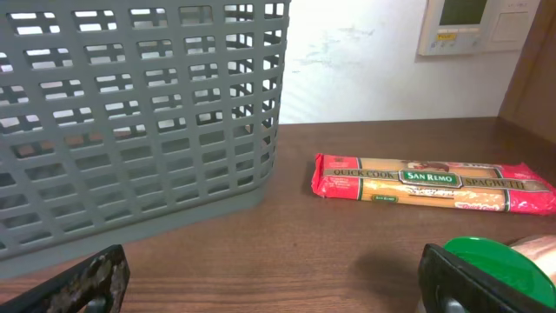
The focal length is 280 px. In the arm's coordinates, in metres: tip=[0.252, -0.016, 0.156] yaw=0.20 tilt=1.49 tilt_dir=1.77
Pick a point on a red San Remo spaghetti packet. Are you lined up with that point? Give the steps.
Red San Remo spaghetti packet: pixel (489, 187)
Going straight down, the gripper lands: below the picture
Gap right in the picture ≈ 0.274 m
Gap up in the picture ≈ 0.231 m
Picture right, in the arm's axes = (cos(yaw), sin(yaw)) = (cos(0.20), sin(0.20)) = (0.980, 0.199)
Picture up, in the arm's axes = (-sin(yaw), cos(yaw)) = (-0.199, 0.980)
Move = gap right × picture right + gap up × picture up = 0.274 × (0.980, 0.199) + 0.231 × (-0.199, 0.980) = (0.223, 0.281) m
Goal = tip + move = (0.252, -0.016) + (0.223, 0.281) = (0.475, 0.265) m
Length of the move = √(0.223² + 0.281²) = 0.359 m
Lined up (within 0.02 m)? 0.359 ≥ 0.02, so no
